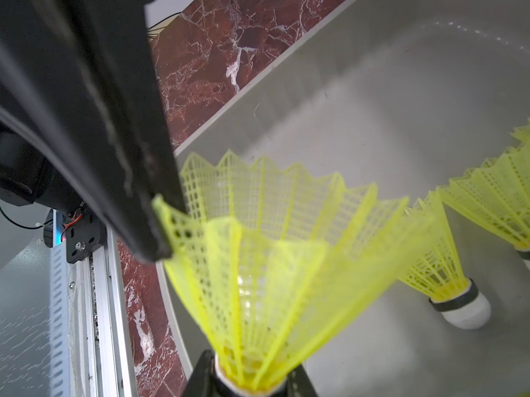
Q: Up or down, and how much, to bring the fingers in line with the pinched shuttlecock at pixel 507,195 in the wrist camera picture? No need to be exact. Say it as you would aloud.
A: Three centimetres up
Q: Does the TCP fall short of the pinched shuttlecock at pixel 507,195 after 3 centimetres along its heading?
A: Yes
